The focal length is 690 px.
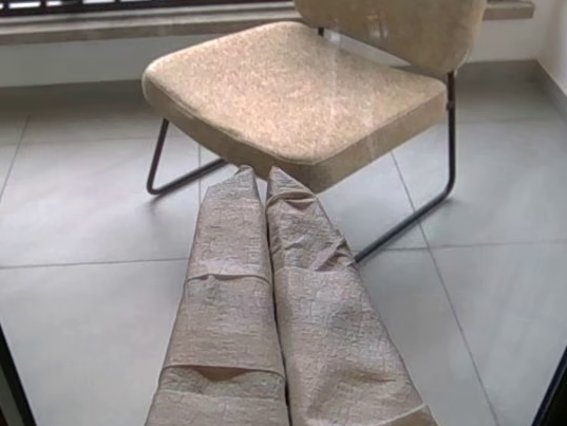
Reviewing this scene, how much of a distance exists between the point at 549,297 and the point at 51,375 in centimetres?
109.6

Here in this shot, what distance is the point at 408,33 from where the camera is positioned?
1.626 m

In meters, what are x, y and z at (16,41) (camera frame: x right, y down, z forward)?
(-0.818, -0.524, 2.065)

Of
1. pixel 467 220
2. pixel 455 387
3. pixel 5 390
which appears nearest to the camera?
pixel 5 390

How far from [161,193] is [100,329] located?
45.6 centimetres

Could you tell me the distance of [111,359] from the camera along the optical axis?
4.755 feet

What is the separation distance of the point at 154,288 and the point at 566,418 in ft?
2.954

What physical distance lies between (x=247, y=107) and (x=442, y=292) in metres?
0.600

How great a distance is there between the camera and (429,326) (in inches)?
60.15

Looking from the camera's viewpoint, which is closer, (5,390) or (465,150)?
(5,390)

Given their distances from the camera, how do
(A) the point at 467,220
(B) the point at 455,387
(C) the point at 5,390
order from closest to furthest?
(C) the point at 5,390 → (B) the point at 455,387 → (A) the point at 467,220

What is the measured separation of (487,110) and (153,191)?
100.1 centimetres

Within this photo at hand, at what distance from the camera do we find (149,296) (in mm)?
1579

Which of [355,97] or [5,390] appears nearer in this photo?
[5,390]

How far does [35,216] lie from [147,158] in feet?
1.179

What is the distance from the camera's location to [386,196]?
183.8cm

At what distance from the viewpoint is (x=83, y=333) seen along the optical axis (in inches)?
59.08

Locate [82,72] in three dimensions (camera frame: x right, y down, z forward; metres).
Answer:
(-0.632, -0.440, 2.145)

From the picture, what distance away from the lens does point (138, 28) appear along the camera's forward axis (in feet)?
6.750

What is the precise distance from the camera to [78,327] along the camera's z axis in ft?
4.972

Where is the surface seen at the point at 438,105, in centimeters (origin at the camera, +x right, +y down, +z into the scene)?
(33.2, -23.1, 156.2)

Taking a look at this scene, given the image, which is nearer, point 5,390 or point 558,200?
point 5,390

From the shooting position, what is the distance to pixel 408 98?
5.017 feet
